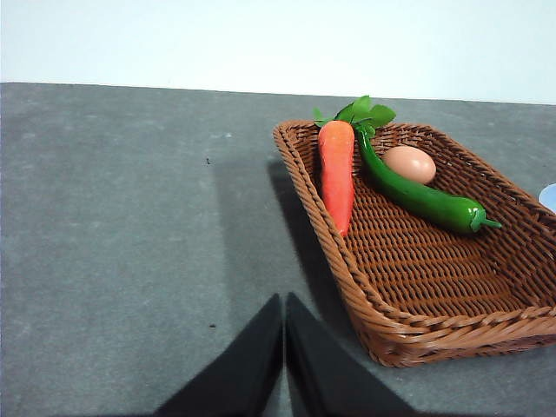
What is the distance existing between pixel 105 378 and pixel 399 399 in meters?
0.21

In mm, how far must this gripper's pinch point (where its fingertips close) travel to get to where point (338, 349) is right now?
38

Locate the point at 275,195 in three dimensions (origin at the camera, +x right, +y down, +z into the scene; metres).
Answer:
(-0.010, -0.015, 0.424)

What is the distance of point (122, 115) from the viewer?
1.877 feet

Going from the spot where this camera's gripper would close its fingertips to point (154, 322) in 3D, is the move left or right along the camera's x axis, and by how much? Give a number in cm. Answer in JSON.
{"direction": "left", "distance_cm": 8.9}

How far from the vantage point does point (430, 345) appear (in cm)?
19.4

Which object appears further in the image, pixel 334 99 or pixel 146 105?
pixel 334 99

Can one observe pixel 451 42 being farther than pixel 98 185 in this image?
Yes

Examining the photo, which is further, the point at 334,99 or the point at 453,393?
the point at 334,99

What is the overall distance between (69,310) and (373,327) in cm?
20.3

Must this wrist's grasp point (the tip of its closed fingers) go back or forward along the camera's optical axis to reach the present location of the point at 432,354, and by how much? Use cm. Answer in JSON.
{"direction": "forward", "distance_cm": 11.8}

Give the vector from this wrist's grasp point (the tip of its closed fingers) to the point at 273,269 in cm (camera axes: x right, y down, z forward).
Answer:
(-1.0, 2.0, 19.9)

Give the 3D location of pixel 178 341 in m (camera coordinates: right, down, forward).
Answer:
(-0.069, 0.086, 0.256)

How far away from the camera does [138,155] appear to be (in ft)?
1.55

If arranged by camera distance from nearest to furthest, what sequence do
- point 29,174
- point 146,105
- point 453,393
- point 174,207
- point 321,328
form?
point 321,328 → point 453,393 → point 174,207 → point 29,174 → point 146,105

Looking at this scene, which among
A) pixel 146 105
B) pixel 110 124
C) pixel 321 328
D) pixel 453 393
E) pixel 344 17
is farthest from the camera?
pixel 344 17

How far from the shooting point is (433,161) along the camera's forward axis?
444mm

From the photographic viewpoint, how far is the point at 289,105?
27.05 inches

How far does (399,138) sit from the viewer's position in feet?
1.52

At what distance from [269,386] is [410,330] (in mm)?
124

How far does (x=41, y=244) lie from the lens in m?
0.32

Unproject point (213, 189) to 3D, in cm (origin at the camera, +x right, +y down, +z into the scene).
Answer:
(-7.6, -2.1, 42.2)

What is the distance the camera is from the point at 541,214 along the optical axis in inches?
12.52

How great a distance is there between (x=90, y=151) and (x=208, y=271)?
0.26 metres

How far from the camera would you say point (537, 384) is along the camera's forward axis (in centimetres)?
25.4

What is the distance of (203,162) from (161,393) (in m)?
0.29

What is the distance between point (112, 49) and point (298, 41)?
31.0 cm
